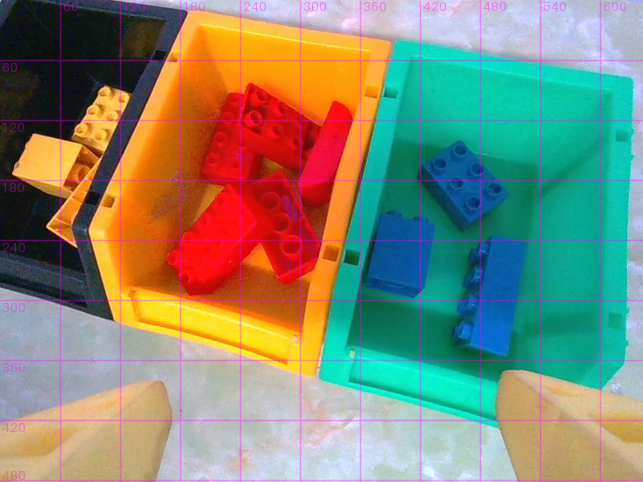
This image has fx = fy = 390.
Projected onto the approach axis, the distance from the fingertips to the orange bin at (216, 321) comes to 4.0 in.
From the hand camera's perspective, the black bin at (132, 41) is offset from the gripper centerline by 3.3 in up.
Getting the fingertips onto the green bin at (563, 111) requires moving 5.0 in to the right, 1.9 in up and 5.9 in forward.
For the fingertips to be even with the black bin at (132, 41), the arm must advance 8.3 in.
